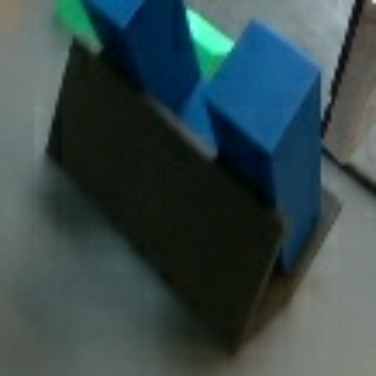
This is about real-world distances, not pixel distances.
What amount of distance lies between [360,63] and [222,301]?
0.127 metres

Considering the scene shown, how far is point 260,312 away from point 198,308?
28 mm

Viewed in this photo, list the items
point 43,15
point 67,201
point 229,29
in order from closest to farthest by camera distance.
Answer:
point 67,201 < point 43,15 < point 229,29

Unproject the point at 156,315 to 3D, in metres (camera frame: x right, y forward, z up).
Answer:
(-0.012, 0.219, -0.037)

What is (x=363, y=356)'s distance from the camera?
258 mm

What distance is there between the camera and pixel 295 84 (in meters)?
0.181

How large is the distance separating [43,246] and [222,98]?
88 mm

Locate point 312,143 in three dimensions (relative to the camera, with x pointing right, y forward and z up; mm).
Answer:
(48, 207, 13)

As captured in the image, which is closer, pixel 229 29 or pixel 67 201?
pixel 67 201

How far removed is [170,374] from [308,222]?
0.091 metres

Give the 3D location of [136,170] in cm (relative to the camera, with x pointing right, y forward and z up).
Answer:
(-2.2, 23.5, 0.6)

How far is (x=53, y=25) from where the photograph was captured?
15.46 inches

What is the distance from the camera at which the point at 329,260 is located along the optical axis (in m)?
0.311

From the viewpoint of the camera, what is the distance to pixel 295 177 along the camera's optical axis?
0.206m

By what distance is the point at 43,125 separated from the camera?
0.937ft

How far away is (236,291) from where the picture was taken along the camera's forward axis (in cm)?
21.5

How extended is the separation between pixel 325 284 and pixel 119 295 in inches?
4.85

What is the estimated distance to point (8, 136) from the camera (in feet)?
0.869

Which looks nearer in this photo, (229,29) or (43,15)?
(43,15)

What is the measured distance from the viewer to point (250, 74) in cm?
18.6

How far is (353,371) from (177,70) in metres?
0.128

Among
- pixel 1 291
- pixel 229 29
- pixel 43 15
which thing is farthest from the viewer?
pixel 229 29
